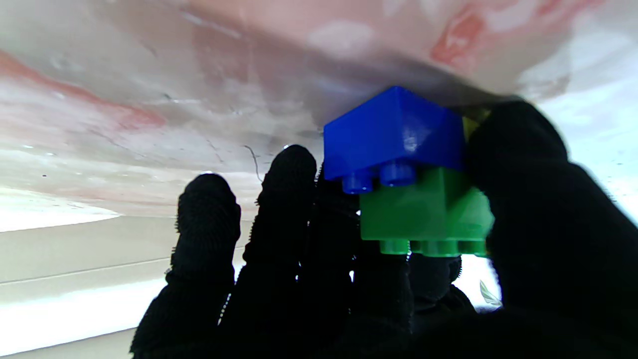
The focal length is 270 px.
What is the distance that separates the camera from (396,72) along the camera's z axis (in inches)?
2.63

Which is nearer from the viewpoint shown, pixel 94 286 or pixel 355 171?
pixel 355 171

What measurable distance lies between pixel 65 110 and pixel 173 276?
0.064 meters

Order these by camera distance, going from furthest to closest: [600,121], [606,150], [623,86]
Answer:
[606,150]
[600,121]
[623,86]

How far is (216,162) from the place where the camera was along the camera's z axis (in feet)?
0.454

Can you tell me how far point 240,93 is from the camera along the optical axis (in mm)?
76

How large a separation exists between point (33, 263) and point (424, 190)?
0.445m

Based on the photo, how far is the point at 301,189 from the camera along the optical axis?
0.315 ft

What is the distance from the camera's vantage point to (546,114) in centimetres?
8.7

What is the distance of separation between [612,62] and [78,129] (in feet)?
0.526

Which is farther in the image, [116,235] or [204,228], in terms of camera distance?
[116,235]

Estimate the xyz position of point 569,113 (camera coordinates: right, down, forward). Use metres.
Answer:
(0.084, -0.021, 0.087)

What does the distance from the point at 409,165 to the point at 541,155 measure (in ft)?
0.099

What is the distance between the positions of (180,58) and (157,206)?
0.272 m

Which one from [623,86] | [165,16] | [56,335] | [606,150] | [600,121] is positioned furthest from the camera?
[56,335]

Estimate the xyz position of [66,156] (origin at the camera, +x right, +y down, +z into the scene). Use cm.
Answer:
(-11.7, -1.0, 12.9)

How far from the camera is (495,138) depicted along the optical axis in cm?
7.0

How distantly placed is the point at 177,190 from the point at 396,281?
6.69 inches

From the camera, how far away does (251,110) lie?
85 millimetres

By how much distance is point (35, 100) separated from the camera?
0.257ft

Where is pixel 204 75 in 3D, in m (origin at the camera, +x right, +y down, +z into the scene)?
(-0.026, -0.026, 0.068)

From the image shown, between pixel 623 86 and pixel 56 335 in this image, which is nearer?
pixel 623 86

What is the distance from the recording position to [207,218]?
93 mm
